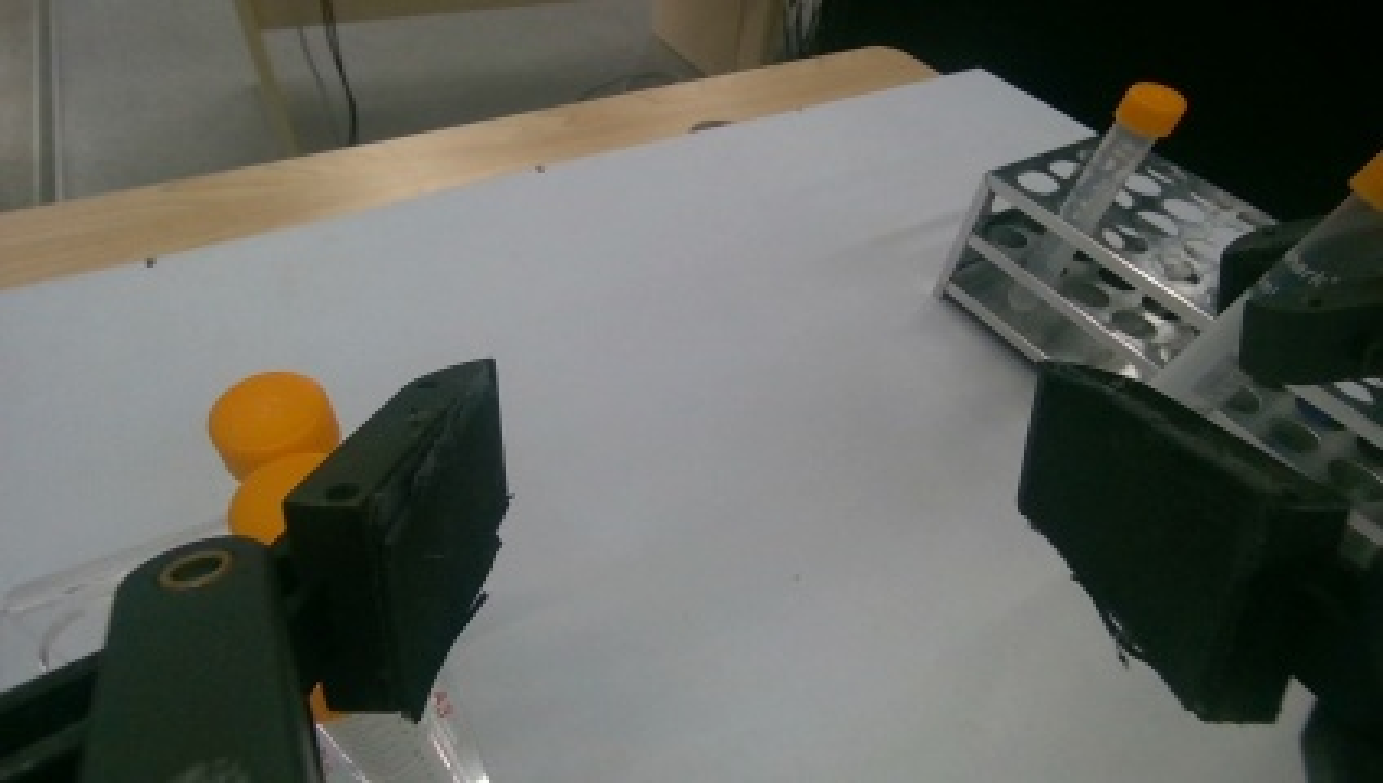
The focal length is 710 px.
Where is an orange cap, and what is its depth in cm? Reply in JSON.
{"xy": [1149, 109], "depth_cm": 25.7}
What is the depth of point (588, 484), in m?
0.270
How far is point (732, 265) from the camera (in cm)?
36.9
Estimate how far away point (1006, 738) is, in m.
0.221
